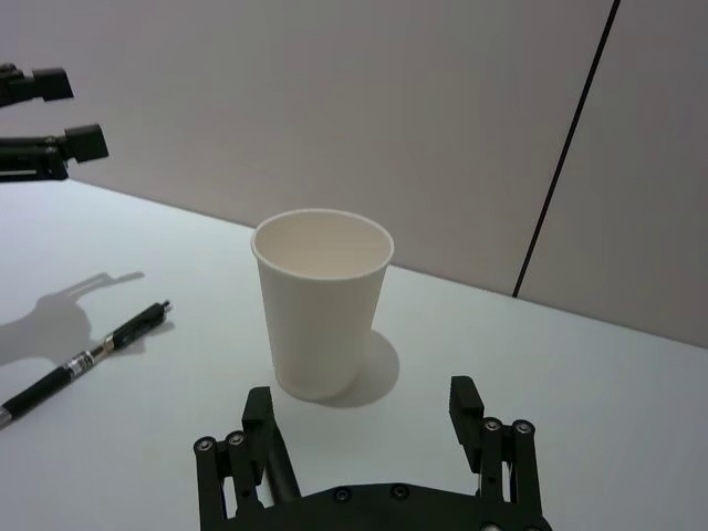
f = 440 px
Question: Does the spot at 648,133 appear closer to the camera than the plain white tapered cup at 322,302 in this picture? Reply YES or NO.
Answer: NO.

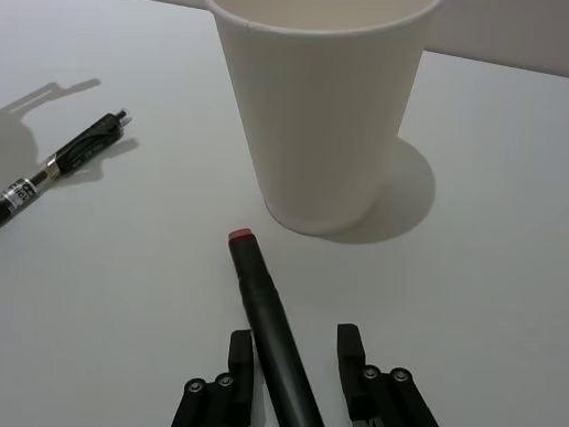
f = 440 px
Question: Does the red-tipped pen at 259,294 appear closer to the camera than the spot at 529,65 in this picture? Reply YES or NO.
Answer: YES.

